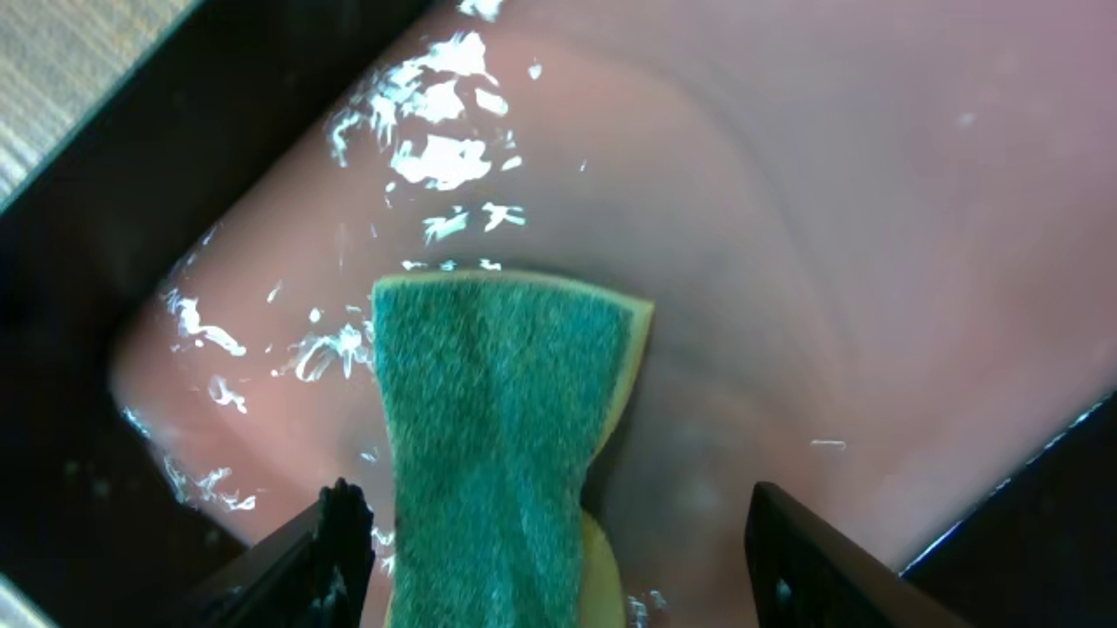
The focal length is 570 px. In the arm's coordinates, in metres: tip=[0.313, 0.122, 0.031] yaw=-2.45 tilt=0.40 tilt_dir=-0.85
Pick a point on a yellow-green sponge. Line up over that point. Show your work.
Yellow-green sponge: at (510, 348)
Spot straight below the gripper: (556, 472)
Offset right in the image ≈ -0.010 m
Offset up in the image ≈ 0.025 m
Image right, in the arm's axes = (cos(yaw), sin(yaw)) = (cos(-2.45), sin(-2.45)) = (-0.770, -0.638)
Image up, in the arm's axes = (-sin(yaw), cos(yaw)) = (0.638, -0.770)
Move = offset right × image right + offset up × image up = -0.010 × (-0.770, -0.638) + 0.025 × (0.638, -0.770) = (0.024, -0.013) m
Target = tip + move = (0.313, 0.122) + (0.024, -0.013) = (0.337, 0.109) m
Distance to move = √(0.024² + (-0.013)²) = 0.027 m
Already lined up (within 0.02 m)? 0.027 ≥ 0.02, so no
